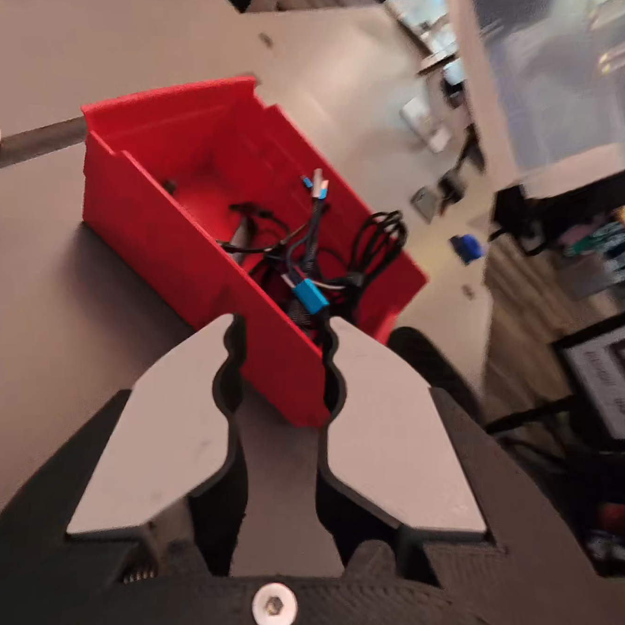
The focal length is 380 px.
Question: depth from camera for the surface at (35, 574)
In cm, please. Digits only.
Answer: 5.1

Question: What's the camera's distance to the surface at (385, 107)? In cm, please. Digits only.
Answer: 108.3

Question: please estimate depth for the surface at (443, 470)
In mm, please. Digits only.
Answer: 72

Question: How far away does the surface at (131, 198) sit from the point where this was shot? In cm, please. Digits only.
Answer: 26.4

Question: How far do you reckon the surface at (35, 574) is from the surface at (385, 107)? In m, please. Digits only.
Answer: 1.205

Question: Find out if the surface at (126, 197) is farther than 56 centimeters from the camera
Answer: no

